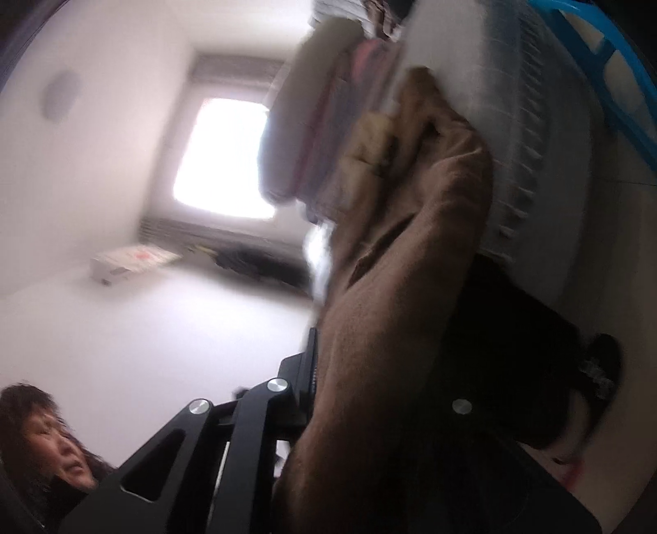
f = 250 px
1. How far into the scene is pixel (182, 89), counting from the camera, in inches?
approx. 90.0 inches
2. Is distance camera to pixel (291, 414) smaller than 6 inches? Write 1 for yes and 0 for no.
1
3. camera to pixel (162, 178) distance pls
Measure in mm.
approx. 2576 millimetres
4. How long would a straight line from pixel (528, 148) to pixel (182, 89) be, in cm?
approx. 386.9 centimetres
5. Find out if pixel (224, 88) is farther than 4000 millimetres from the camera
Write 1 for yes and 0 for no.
0
